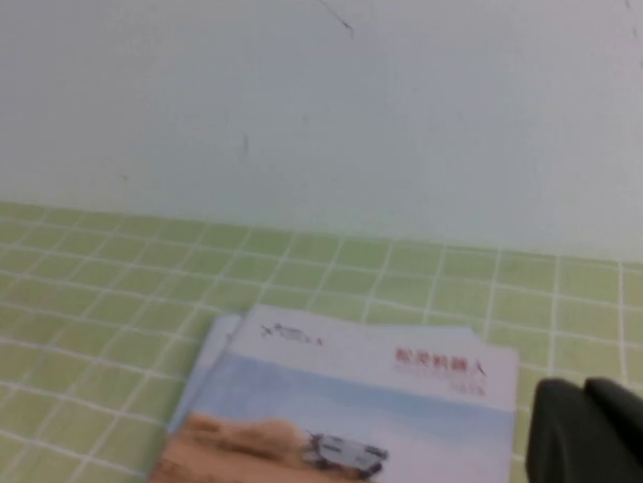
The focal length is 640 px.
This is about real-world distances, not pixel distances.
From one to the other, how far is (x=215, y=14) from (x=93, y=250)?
280 millimetres

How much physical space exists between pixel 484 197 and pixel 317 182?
0.507ft

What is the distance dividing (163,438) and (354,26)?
34.0 centimetres

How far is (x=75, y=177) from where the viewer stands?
2.320ft

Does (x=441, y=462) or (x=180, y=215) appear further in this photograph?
(x=180, y=215)

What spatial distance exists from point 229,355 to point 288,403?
2.76 inches

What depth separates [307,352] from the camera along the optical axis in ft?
1.618

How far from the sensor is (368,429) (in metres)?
0.427

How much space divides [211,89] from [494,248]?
0.296m

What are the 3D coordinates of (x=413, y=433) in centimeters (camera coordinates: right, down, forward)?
(6.1, 12.7, 42.1)

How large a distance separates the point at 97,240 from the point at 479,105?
414 mm

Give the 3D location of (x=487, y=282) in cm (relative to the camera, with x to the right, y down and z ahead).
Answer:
(14.2, 3.5, 54.7)

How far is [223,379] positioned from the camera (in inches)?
18.75

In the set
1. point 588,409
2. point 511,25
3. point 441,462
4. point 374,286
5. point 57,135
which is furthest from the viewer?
point 57,135

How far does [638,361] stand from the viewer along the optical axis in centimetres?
45.9

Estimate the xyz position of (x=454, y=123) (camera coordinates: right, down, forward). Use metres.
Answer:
(0.110, -0.097, 0.529)

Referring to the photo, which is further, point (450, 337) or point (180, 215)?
point (180, 215)

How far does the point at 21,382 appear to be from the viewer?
50.2cm

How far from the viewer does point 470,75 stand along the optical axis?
502 mm

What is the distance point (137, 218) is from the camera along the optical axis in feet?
2.330

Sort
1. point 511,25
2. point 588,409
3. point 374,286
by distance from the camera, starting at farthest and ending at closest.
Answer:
point 374,286
point 511,25
point 588,409

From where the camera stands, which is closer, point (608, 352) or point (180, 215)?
point (608, 352)

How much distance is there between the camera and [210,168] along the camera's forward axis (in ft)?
2.096
